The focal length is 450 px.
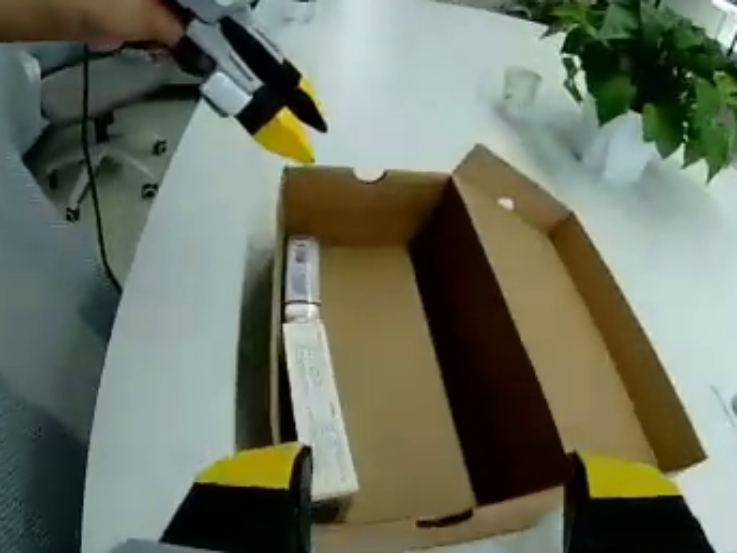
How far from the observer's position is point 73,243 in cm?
32.9

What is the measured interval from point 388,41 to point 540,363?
3.013 ft

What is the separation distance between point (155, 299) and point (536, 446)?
1.052 ft

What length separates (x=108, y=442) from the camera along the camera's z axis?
273 millimetres

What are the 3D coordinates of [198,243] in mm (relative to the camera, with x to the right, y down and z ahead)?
(-168, -30, 422)

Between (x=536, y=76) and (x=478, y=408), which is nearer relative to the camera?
(x=478, y=408)

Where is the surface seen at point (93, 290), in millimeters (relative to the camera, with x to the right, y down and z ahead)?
(-245, 17, 348)

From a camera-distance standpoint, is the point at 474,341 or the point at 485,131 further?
the point at 485,131

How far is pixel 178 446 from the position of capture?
283 millimetres

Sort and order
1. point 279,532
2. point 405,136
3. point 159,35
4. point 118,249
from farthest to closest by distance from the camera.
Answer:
point 118,249, point 405,136, point 159,35, point 279,532

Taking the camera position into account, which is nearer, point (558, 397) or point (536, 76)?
point (558, 397)

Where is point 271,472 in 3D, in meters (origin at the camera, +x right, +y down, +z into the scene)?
(-0.024, 0.046, 0.098)

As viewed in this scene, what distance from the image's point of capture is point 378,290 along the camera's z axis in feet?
1.339

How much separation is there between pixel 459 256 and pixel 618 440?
19.5 centimetres

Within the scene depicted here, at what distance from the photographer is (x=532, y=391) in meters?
0.257

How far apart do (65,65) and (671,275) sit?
2.070 meters

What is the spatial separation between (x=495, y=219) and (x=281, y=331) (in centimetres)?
21.4

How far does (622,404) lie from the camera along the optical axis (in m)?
0.326

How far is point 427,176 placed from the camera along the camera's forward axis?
398mm

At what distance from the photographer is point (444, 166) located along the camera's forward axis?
0.582m

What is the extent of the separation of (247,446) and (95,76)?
1.687 m

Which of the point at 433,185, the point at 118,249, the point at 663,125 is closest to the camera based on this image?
the point at 433,185

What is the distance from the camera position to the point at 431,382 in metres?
0.348
